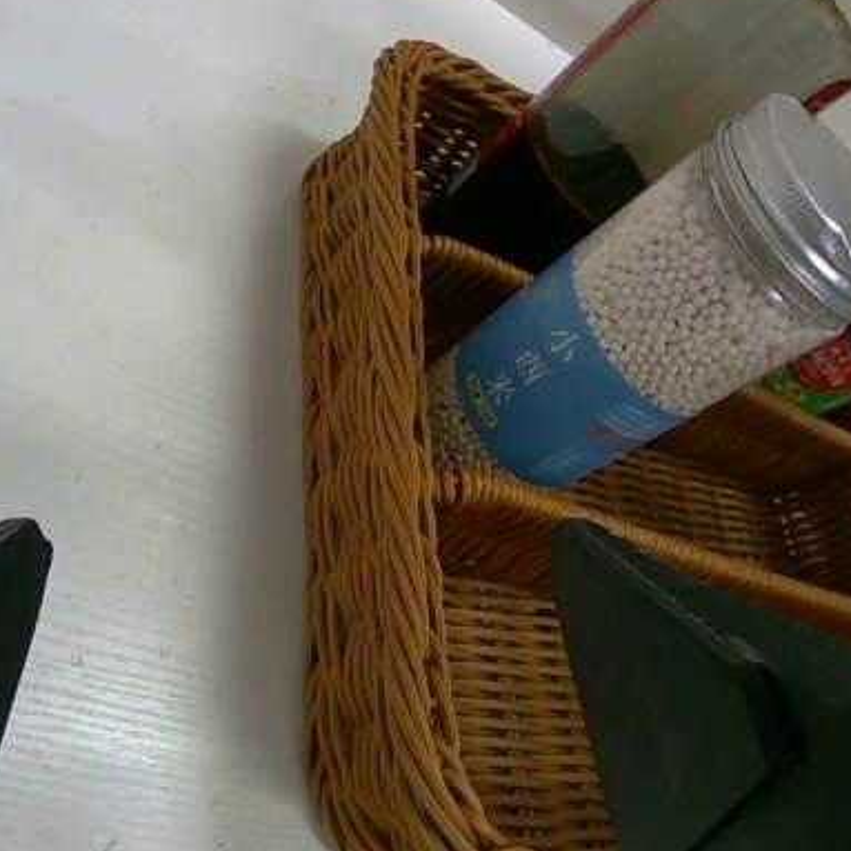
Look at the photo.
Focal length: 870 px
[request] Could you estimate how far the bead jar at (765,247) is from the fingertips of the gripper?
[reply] 13.0 centimetres.
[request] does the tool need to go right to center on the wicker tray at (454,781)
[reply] Yes.
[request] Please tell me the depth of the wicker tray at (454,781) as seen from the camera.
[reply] 19.0 centimetres.
